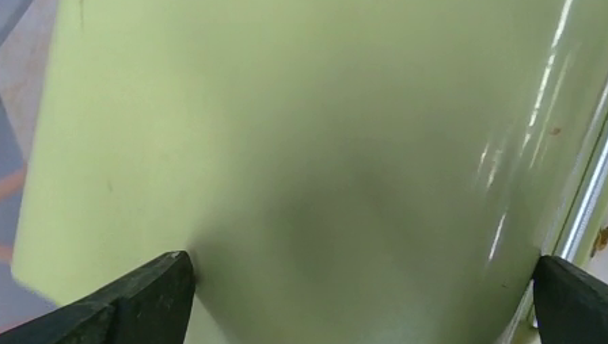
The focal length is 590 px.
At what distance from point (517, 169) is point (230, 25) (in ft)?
0.251

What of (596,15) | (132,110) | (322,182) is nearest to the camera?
(596,15)

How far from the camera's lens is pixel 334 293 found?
0.139 m

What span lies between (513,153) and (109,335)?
86 mm

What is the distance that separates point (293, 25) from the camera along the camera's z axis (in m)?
0.140

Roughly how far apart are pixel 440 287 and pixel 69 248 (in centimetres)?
10.4

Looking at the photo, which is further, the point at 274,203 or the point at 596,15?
the point at 274,203

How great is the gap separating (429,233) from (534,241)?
0.076ft

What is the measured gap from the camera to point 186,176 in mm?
154

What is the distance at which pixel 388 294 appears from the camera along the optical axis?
0.434 ft

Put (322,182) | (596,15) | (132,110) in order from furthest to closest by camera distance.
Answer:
(132,110) > (322,182) > (596,15)

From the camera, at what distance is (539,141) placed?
119mm

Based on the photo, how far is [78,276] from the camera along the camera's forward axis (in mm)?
169

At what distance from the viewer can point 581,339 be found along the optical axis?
0.108 m

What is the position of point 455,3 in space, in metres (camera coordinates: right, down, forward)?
(0.032, -0.036, 0.124)

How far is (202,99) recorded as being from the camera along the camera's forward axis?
151 mm

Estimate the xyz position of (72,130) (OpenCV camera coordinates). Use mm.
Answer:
(-63, -11, 167)

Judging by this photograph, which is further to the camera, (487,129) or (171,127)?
(171,127)

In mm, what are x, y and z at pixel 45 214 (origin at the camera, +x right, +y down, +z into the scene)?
(-73, 12, 173)

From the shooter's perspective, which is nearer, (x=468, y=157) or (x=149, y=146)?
(x=468, y=157)

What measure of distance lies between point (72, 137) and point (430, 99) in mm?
100

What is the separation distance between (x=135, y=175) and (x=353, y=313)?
0.069m

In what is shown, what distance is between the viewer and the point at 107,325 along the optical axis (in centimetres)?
10.4
